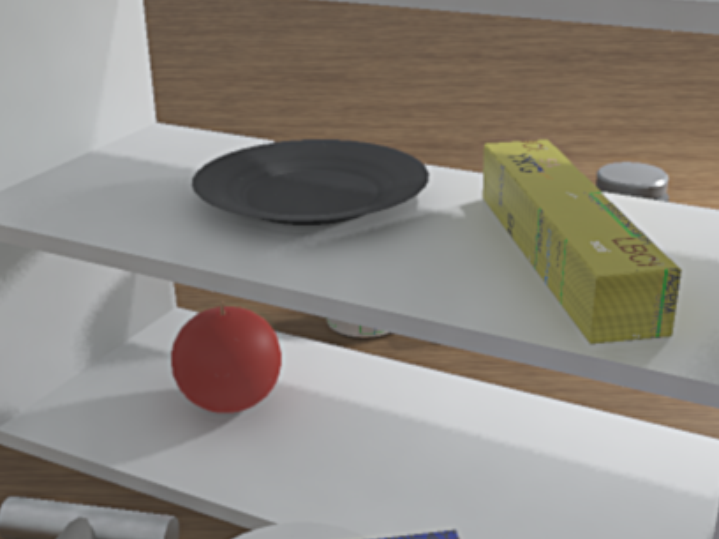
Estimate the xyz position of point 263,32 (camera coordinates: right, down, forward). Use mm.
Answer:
(-180, -444, 1990)

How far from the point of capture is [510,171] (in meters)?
0.63

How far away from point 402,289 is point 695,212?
217mm

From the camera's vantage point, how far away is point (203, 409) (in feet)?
2.54

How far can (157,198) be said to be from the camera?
70.3 cm

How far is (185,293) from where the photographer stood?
98.2cm

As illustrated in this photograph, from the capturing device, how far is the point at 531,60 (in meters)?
1.76

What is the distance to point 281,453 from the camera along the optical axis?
721mm

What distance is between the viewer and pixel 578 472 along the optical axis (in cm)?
69.5

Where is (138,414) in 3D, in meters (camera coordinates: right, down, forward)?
(-0.164, 0.108, 0.769)

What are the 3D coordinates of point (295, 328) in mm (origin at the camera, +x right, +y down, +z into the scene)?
(-56, 52, 915)

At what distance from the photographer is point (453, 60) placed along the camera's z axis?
5.813 ft

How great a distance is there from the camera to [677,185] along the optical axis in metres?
1.22

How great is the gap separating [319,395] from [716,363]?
361 mm
